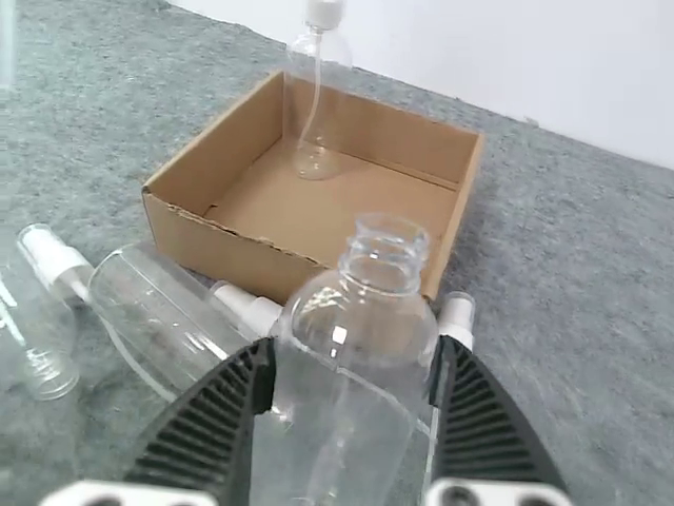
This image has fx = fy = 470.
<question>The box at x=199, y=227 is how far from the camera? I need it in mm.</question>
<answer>Approx. 241mm.</answer>
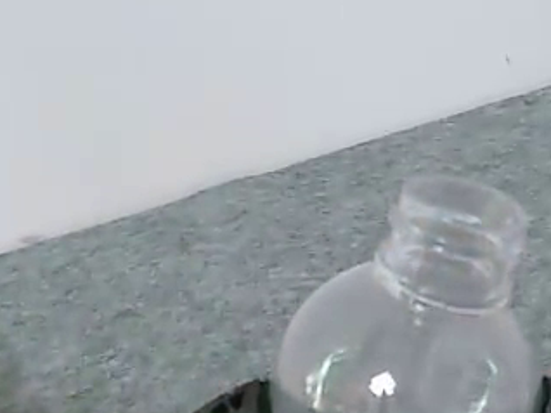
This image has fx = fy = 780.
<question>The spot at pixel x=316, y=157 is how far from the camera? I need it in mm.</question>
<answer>Approx. 514mm.</answer>
